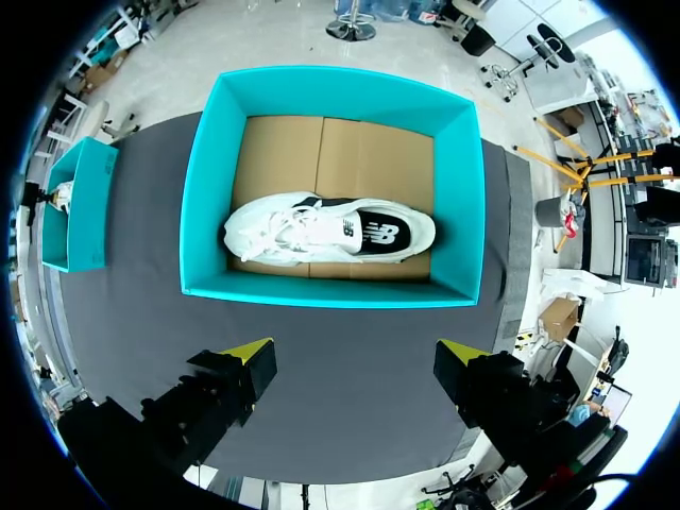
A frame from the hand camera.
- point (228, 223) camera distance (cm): 28.1
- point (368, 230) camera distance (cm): 31.2
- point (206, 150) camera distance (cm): 21.2
